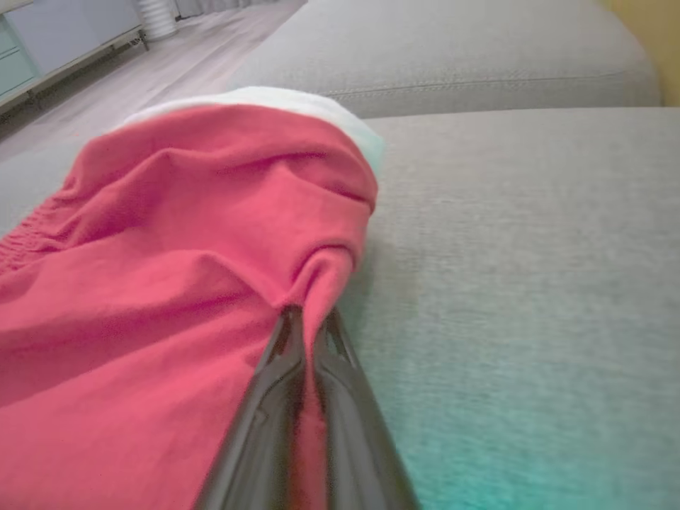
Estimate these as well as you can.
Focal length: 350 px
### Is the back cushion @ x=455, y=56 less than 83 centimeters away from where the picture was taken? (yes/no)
Yes.

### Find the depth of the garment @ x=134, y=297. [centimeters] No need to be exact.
10 centimeters.

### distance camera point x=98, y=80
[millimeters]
2169 millimeters.

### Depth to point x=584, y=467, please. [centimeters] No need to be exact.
9 centimeters.

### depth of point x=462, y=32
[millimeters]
444 millimeters.

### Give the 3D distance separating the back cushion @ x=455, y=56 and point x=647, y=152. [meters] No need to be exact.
0.29 meters.

